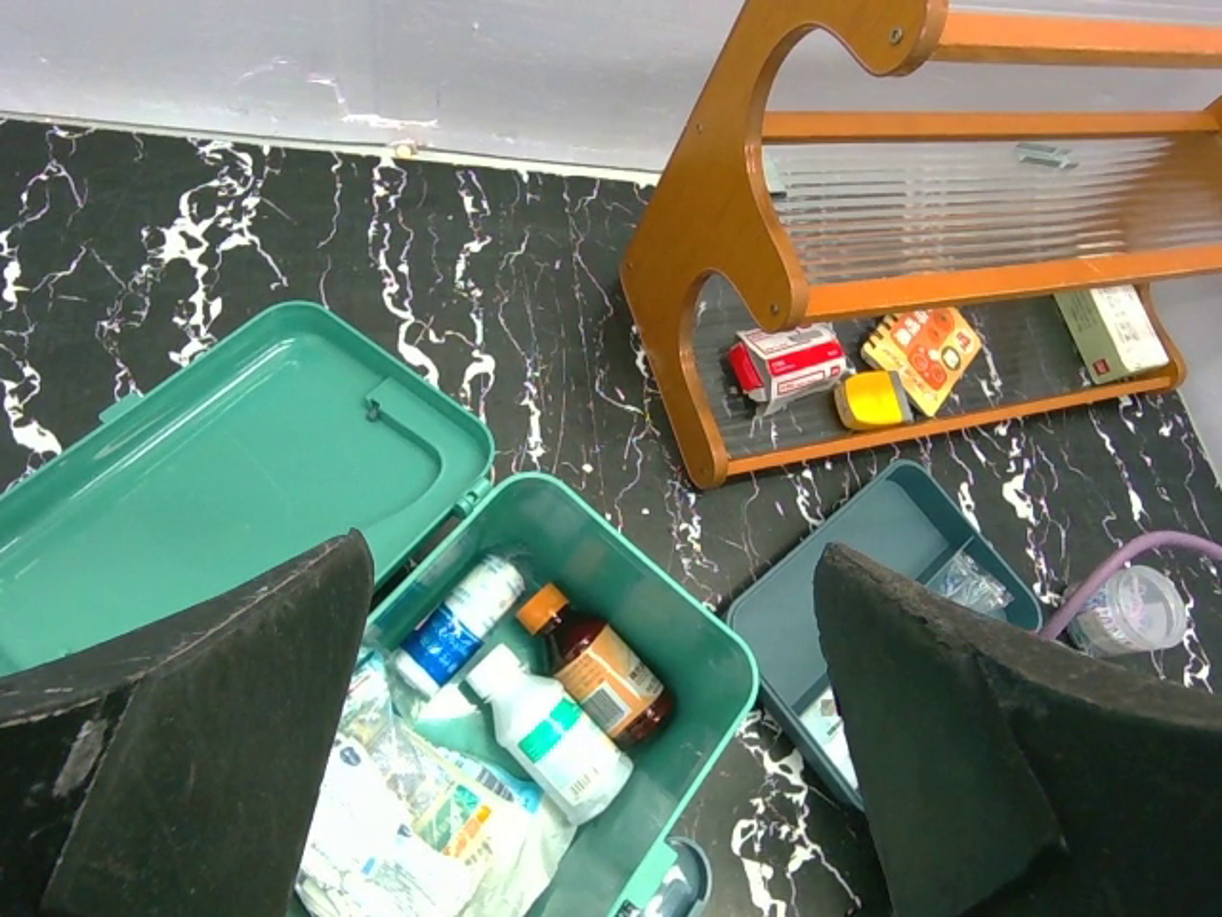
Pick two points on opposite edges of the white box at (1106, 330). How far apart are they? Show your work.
True size ≈ 6.6 cm
Edge pixels: (1075, 345), (1146, 312)
Size in pixels = √((1146 - 1075)² + (345 - 312)²) = 78 px
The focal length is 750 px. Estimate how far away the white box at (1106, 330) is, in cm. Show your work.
Distance = focal length · true size / size in pixels = 750 · 6.6 / 78 = 63.5 cm
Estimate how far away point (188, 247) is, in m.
0.49
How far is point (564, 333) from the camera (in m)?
0.54
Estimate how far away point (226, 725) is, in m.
0.09
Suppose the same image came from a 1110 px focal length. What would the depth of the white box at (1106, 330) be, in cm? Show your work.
Distance = focal length · true size / size in pixels = 1110 · 6.6 / 78 = 93.9 cm
